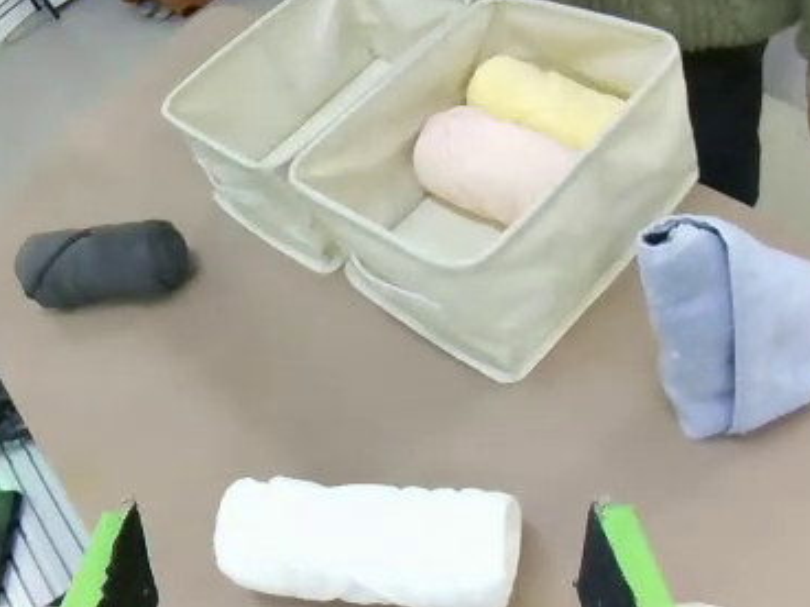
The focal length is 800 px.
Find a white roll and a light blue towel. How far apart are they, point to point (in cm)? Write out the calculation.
White roll: at (432, 553), depth ~ 47.4 cm
Light blue towel: at (760, 328), depth ~ 44.4 cm
Difference in the image plane ~ 24.3 cm
Depth difference = 47.4 - 44.4 = 3.0 cm
Total distance = sqrt(difference in the image plane**2 + depth difference**2) = sqrt(24.3**2 + 3.0**2) = 24.5 cm
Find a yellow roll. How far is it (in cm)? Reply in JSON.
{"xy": [520, 93], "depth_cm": 69.0}
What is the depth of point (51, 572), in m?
0.85
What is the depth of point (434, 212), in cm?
75.1
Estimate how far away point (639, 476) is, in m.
0.53
